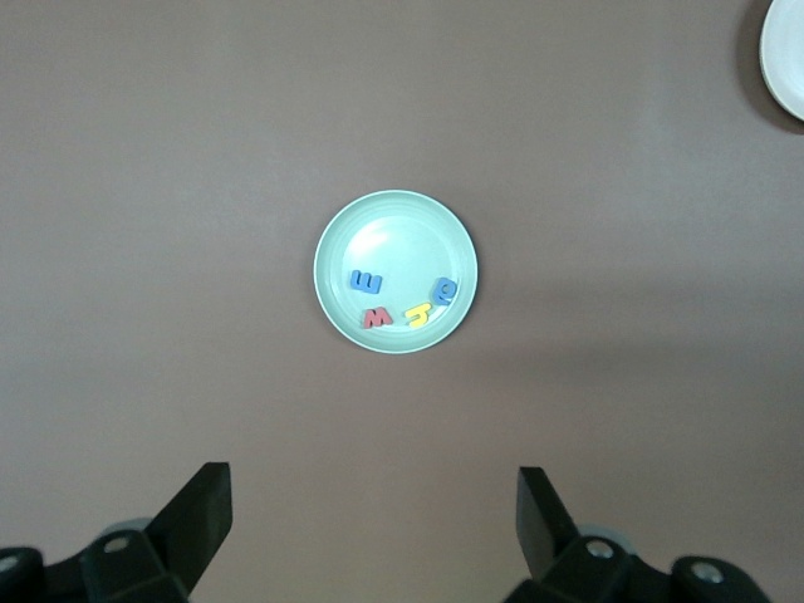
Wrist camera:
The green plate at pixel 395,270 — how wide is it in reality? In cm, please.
19.8 cm
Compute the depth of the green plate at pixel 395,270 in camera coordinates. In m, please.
0.612 m
